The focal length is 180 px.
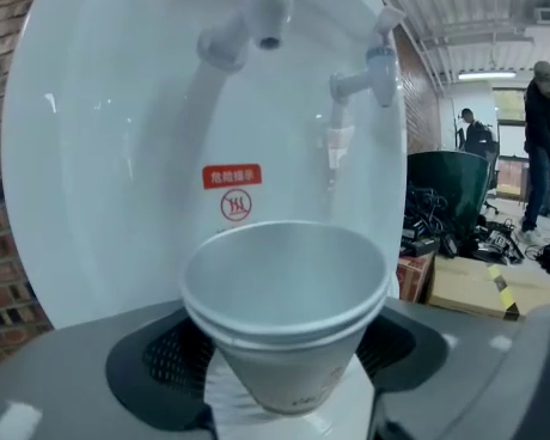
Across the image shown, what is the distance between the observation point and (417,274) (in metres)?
0.399

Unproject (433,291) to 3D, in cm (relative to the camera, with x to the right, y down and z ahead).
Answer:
(45.9, 21.6, 40.0)

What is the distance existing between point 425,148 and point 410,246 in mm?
2192

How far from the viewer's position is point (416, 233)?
1.667 ft

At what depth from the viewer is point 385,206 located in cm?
17.9

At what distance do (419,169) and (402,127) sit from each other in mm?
1113

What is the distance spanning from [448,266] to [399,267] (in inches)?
11.23

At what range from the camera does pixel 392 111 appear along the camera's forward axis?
0.155 meters

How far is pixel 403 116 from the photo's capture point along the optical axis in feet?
0.513

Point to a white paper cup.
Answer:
[286,309]

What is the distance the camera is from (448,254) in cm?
53.4

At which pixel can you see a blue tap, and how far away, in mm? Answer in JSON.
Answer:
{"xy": [376, 71], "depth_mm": 102}

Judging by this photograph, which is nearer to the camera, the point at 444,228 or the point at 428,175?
the point at 444,228

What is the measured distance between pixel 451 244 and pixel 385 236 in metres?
0.686

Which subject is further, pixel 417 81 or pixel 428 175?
pixel 417 81

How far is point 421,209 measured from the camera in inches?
22.87

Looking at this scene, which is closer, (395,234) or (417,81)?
(395,234)

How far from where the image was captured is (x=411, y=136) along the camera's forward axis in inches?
53.86

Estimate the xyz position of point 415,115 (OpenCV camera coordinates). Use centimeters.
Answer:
(146.2, -110.2, 140.6)

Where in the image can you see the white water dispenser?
[135, 122]
